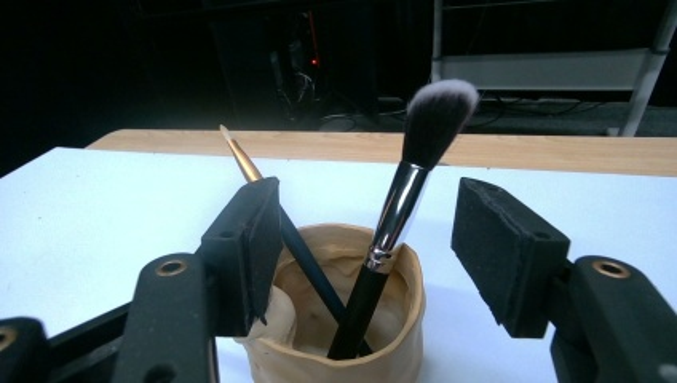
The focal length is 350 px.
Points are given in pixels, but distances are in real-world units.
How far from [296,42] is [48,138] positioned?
1.180 m

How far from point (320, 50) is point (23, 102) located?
129.9 centimetres

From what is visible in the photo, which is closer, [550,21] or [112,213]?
[112,213]

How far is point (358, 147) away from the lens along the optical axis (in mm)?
412

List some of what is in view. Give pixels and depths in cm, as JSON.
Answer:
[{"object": "makeup brush", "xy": [396, 216], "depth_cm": 13.6}]

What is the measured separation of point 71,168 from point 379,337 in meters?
0.471

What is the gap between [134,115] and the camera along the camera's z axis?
1.351 meters

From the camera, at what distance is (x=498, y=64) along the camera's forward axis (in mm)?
1408

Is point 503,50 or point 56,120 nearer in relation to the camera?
point 56,120

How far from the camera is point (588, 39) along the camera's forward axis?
124.8 cm

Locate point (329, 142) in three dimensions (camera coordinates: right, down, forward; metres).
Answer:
(-0.010, -0.060, 0.432)

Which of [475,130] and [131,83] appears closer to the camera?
[131,83]

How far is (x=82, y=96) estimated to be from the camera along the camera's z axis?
1.194 m

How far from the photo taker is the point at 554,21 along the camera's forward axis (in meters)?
1.256

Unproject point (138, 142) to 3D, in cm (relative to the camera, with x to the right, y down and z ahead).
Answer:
(-30.9, -7.5, 53.5)

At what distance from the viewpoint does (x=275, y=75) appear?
156.6cm

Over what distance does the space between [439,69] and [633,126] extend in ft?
2.479

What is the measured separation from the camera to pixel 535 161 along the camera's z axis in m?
0.335
